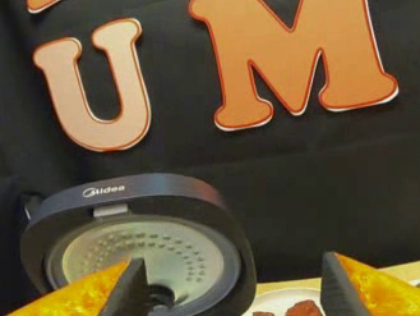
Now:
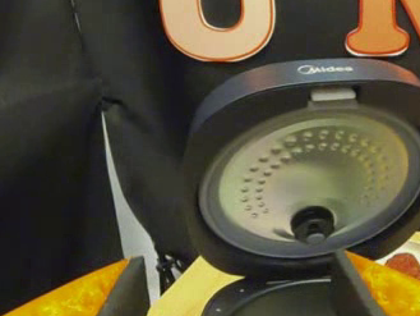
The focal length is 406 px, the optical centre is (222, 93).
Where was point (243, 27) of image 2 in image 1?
[125, 117]
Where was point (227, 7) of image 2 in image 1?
[108, 100]
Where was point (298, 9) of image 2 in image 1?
[169, 93]
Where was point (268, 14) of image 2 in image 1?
[144, 103]
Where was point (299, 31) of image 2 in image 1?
[174, 114]
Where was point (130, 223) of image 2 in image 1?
hidden
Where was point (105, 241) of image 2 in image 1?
out of view
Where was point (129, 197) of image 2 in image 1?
hidden
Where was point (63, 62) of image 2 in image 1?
out of view
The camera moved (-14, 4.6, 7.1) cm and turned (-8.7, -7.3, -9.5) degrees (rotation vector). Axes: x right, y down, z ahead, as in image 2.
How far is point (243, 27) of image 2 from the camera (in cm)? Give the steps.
Same point in image 1: (125, 117)
Lens distortion: too large to triangulate
Depth ≈ 82.6 cm
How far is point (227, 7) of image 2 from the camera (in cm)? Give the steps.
Same point in image 1: (108, 100)
Lens distortion: too large to triangulate
Depth ≈ 83.9 cm
